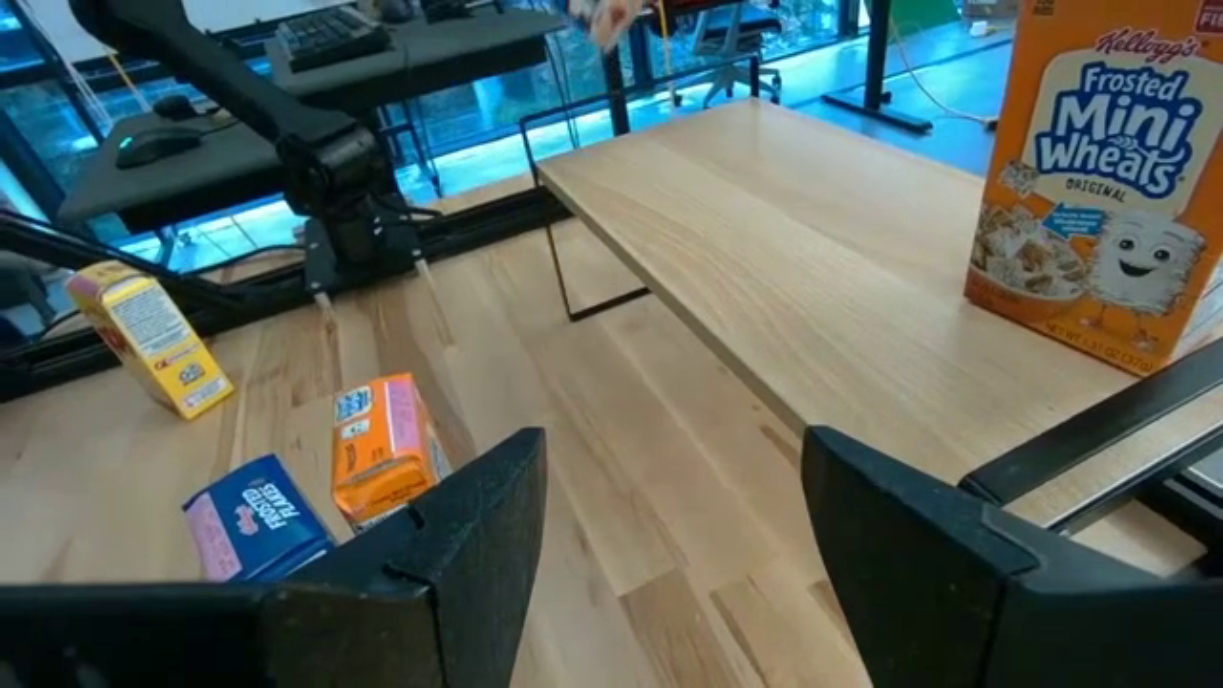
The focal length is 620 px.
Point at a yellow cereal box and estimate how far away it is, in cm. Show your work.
Pixel: (128, 308)
Opposite edges: (94, 266), (207, 407)
Apparent span = √((207 − 94)² + (407 − 266)²) = 181 px
Actual span ≈ 13.7 cm
Distance from the camera = focal length × actual span / apparent span = 620 × 13.7 / 181 = 46.9 cm
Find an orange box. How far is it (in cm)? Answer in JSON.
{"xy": [1097, 245], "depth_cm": 20.2}
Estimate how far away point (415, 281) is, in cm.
66.5
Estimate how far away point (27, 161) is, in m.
2.804
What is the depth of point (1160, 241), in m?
0.186
